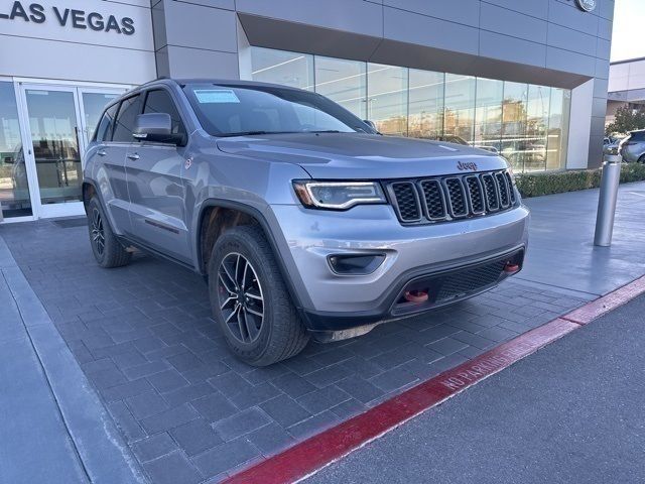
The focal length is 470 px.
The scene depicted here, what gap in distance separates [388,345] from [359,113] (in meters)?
11.3

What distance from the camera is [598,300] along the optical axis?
430 centimetres

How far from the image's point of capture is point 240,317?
310 cm

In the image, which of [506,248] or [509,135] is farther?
[509,135]

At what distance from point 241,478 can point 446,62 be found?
14.9 m

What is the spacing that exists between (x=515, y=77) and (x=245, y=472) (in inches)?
727

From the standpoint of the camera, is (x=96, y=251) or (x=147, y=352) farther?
(x=96, y=251)

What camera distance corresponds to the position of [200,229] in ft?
10.9

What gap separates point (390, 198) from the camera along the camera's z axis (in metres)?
2.58

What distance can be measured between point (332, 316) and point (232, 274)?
0.87 meters

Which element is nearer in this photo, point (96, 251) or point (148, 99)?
point (148, 99)

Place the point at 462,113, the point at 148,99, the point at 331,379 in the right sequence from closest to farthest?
the point at 331,379 < the point at 148,99 < the point at 462,113

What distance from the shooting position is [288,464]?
7.18ft

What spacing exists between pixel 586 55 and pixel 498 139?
5.08m

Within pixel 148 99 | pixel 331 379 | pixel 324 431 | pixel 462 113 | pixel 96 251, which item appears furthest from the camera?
pixel 462 113

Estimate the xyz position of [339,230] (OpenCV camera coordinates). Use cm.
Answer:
(9, -6, 245)

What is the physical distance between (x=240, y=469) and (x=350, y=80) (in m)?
12.5

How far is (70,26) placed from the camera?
9102 millimetres

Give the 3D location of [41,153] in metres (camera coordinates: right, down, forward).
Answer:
(-5.64, -1.77, 9.53)

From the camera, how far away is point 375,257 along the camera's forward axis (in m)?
2.47

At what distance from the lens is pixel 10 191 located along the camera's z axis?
937 centimetres

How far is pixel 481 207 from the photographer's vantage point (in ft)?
9.85

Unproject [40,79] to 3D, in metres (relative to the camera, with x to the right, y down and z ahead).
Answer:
(-5.38, -3.11, 9.07)
